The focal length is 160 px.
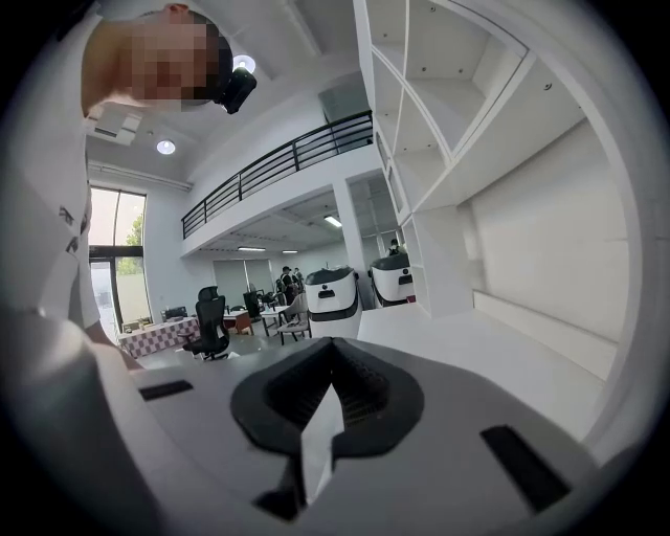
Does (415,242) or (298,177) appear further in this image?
(298,177)

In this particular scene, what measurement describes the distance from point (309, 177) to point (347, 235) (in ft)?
3.666

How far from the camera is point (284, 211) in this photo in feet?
10.866

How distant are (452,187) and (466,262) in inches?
15.55

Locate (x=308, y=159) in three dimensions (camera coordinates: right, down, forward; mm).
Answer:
(-447, -1797, 2474)

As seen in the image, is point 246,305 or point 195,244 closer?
point 195,244

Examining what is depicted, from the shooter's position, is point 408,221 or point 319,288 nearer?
point 408,221

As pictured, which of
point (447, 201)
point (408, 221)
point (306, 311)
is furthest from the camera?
point (306, 311)

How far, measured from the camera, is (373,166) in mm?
2021

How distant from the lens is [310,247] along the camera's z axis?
5178 millimetres

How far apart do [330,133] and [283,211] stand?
6.013 feet

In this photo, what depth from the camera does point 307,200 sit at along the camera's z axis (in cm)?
312.1

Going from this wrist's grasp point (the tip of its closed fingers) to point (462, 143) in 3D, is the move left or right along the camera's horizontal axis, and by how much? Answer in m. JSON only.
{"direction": "right", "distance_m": 0.261}

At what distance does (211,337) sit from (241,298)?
169.62 inches

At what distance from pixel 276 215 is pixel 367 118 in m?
2.531

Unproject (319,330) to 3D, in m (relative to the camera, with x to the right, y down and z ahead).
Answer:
(-0.143, 0.706, 1.534)

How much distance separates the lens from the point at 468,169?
0.279m

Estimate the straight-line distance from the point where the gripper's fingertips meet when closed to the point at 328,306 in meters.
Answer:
1.467

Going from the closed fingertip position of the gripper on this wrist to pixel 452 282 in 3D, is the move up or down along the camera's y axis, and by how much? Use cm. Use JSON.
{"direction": "down", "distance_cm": 4.2}

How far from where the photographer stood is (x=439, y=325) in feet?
1.891

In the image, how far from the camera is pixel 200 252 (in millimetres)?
4370

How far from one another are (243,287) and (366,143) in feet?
19.397

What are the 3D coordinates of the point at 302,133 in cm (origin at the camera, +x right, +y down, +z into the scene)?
(-63.6, -257.6, 262.0)

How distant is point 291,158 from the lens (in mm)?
2587

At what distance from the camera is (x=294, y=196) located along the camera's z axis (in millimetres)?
2401

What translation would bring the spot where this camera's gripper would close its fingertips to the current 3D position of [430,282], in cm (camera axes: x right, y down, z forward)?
(44.9, 4.1, 54.1)

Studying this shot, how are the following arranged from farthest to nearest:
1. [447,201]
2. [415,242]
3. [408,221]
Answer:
1. [415,242]
2. [408,221]
3. [447,201]
